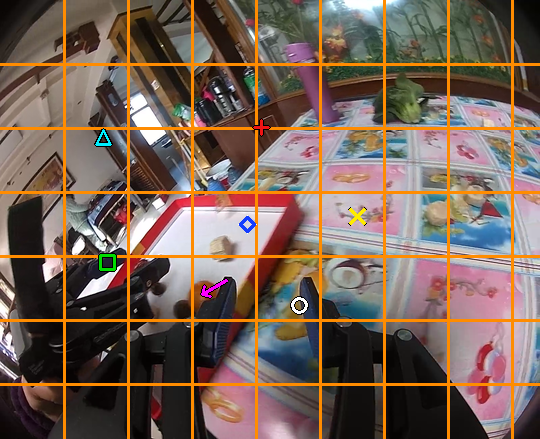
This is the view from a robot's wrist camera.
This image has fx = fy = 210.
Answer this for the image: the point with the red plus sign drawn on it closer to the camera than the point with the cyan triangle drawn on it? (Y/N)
Y
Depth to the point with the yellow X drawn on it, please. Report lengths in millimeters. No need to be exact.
About 213 millimetres
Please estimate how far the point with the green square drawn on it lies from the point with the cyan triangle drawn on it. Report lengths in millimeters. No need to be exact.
About 5017 millimetres
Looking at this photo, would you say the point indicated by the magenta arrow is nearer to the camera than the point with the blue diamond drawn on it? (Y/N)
Y
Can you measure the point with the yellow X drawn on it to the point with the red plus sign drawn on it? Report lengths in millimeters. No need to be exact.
About 1381 millimetres
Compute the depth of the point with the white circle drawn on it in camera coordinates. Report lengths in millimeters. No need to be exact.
About 168 millimetres
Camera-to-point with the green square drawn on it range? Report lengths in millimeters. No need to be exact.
About 176 millimetres
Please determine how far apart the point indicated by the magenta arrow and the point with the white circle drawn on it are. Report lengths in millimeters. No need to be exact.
About 85 millimetres
